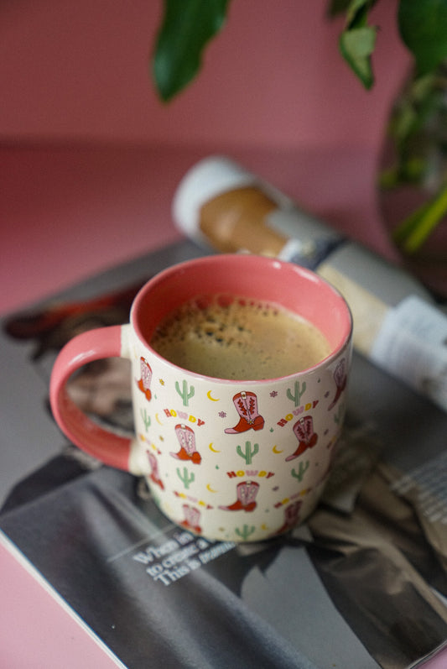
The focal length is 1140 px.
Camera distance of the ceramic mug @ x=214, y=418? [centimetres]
47.1

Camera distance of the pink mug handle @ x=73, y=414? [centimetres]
52.8

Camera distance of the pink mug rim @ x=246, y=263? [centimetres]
53.6

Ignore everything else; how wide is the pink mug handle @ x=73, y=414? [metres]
0.040

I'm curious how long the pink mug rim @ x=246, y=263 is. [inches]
3.9

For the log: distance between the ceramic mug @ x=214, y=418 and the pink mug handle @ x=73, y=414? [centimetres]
8.7

